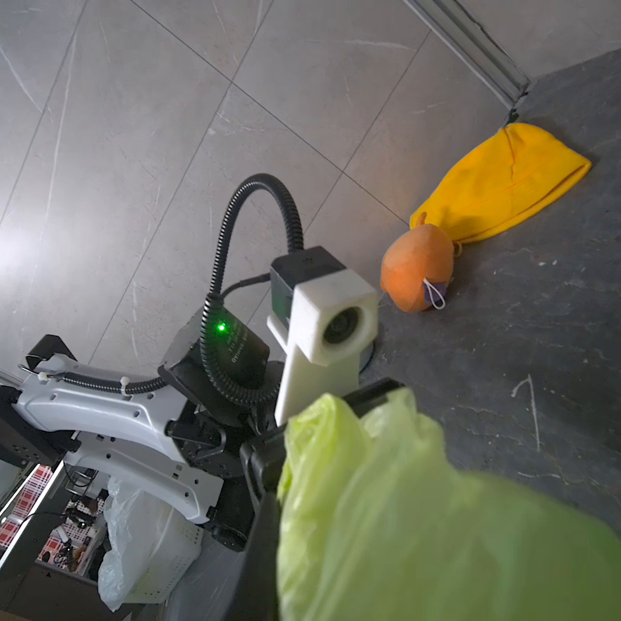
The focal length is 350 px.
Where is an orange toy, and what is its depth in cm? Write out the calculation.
Position in the image: (418, 262)
Endpoints: (384, 256), (451, 276)
Size in the image = √((451 - 384)² + (276 - 256)²) = 70 px
Physical size ≈ 9.5 cm
Distance = focal length × physical size / size in the image = 350 × 9.5 / 70 = 47.5 cm
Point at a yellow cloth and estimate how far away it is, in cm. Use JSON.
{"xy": [521, 169], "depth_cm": 46.3}
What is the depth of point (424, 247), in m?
0.466
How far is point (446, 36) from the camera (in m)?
0.603
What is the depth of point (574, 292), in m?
0.332
